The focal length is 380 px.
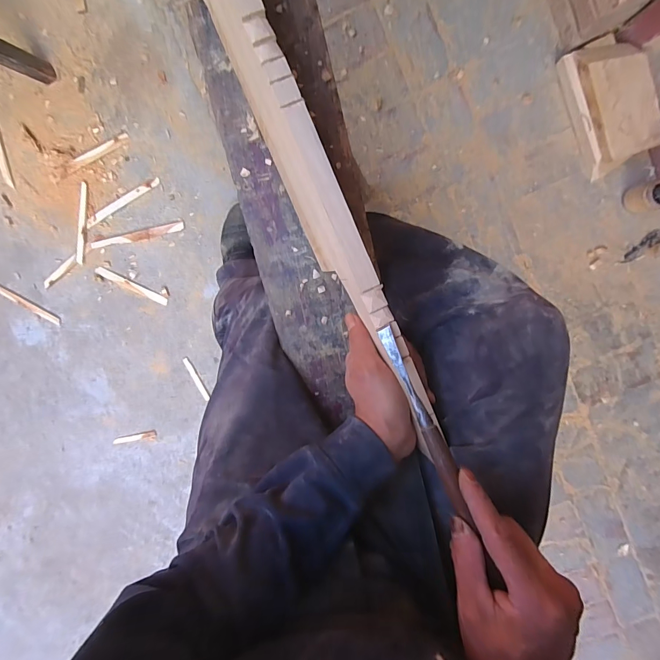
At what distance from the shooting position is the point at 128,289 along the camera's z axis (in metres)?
1.054

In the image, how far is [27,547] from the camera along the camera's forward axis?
49.48 inches

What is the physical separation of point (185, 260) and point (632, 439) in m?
1.358

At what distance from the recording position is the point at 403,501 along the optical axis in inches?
15.60

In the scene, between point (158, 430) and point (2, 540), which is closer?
point (158, 430)

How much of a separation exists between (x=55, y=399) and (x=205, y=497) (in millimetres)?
1009

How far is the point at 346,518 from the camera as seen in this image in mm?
333

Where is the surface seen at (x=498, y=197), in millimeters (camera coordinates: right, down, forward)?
(433, -341, 968)

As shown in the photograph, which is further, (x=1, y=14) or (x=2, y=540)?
(x=2, y=540)

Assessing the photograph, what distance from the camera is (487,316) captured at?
1.111ft

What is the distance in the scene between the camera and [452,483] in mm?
304

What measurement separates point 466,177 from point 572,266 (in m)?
0.363

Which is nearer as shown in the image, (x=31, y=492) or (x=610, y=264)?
(x=610, y=264)

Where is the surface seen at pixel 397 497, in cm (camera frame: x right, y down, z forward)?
(7.1, 17.8, 39.9)

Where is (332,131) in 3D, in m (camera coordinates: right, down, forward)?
(0.003, -0.233, 0.442)

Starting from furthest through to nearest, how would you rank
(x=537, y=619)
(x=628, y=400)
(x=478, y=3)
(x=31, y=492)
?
(x=31, y=492) > (x=628, y=400) > (x=478, y=3) > (x=537, y=619)

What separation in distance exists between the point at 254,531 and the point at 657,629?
5.265ft

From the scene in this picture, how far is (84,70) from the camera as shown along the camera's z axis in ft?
3.293

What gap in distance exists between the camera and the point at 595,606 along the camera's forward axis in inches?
47.17

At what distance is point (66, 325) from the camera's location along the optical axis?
3.620 feet

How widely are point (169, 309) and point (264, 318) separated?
66.5 cm

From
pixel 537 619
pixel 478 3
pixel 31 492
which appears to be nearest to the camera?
pixel 537 619

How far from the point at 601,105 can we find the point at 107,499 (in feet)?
5.651
